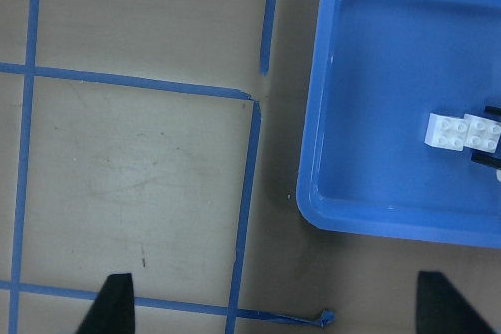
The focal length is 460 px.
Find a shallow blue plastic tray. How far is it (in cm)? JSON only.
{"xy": [415, 41], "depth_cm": 47.4}
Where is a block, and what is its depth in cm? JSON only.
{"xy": [446, 131], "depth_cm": 46.4}
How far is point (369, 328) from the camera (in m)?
0.510
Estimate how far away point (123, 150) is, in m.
0.494
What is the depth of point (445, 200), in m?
0.492
